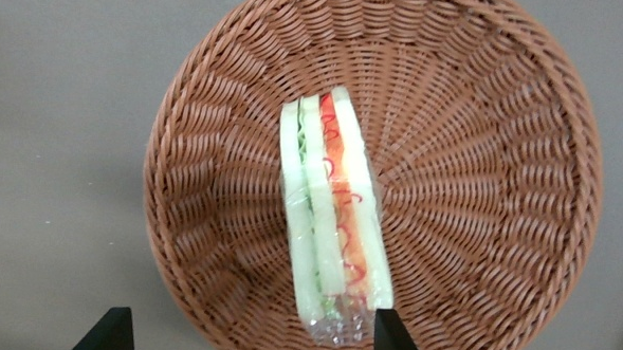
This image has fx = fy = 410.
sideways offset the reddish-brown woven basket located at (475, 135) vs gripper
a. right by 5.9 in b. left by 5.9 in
a
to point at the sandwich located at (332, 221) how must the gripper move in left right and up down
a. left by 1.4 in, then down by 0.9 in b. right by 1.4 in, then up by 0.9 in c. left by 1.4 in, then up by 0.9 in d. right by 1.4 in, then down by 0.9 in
b
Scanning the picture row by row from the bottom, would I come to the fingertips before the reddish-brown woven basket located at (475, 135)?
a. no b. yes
b
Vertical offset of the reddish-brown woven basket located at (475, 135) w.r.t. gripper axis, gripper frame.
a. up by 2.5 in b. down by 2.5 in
a
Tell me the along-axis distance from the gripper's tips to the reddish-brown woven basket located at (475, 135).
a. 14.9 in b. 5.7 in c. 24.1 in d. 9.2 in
b
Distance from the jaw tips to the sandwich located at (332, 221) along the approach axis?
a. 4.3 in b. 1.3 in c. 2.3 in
c
